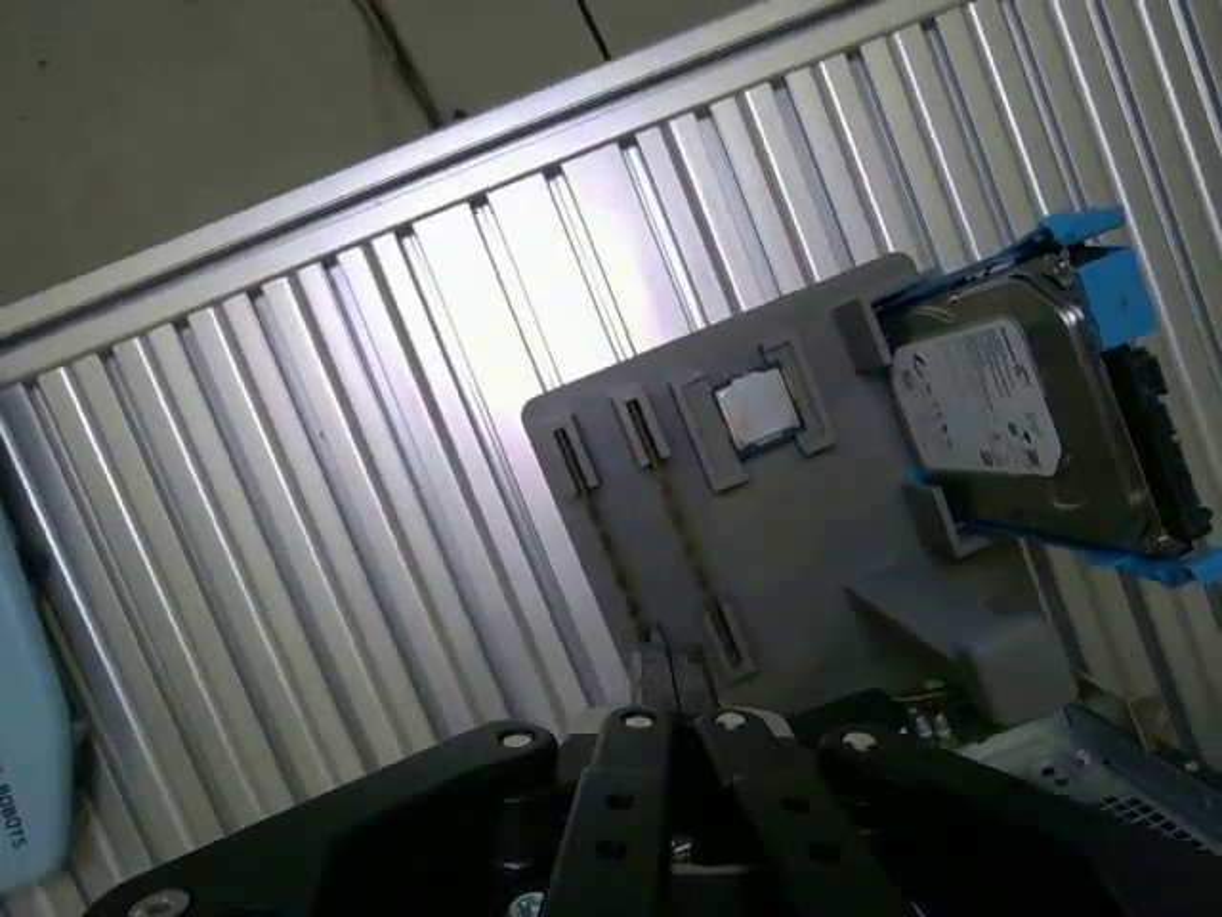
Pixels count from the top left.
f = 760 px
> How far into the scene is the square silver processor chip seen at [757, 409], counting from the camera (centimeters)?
About 35.5 cm.
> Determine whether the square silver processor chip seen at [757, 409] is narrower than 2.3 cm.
No.
